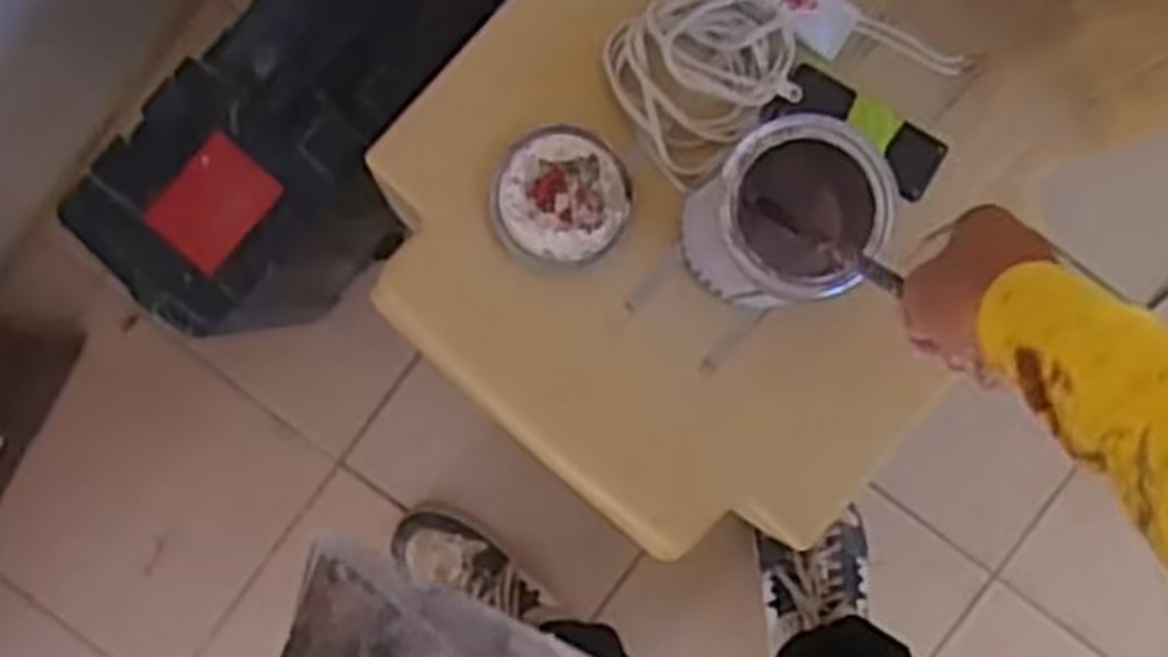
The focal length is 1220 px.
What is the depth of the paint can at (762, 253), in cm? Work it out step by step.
Opposite edges: (682, 210), (896, 210)
Real size ≈ 13.4 cm
Size in the image = 896 − 682 = 214 px
Depth = focal length × real size ÷ size in the image = 1220 × 13.4 ÷ 214 = 76.4 cm
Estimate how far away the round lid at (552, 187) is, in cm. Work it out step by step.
Opposite edges: (489, 196), (633, 196)
Real size ≈ 9.6 cm
Size in the image = 633 − 489 = 144 px
Depth = focal length × real size ÷ size in the image = 1220 × 9.6 ÷ 144 = 81.3 cm
